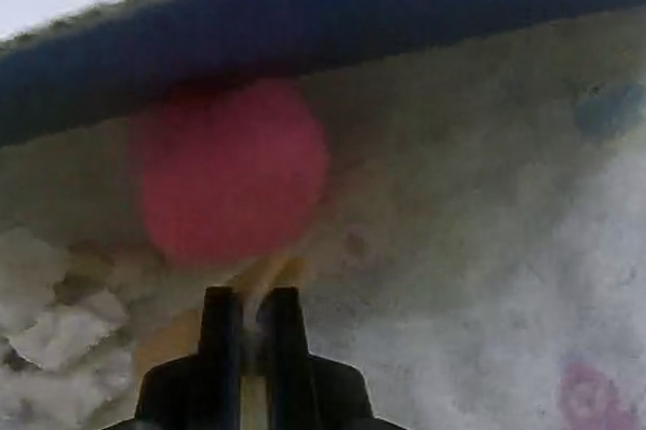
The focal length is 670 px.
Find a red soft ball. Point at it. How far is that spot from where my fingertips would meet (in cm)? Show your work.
Where the fingertips would meet: at (257, 324), depth ≈ 12.9 cm
Red soft ball: at (229, 169), depth ≈ 14.1 cm
Forward = object depth - fingertip depth = 14.1 - 12.9 = 1.2 cm
Right of the fingertips ≈ -0.6 cm
Down from the fingertips ≈ -3.1 cm
Distance = sqrt(forward^2 + right^2 + down^2) = sqrt(1.2^2 + (-0.6)^2 + (-3.1)^2) = 3.4 cm
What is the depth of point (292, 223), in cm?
14.6
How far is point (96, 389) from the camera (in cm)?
15.5
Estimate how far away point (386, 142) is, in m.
0.16
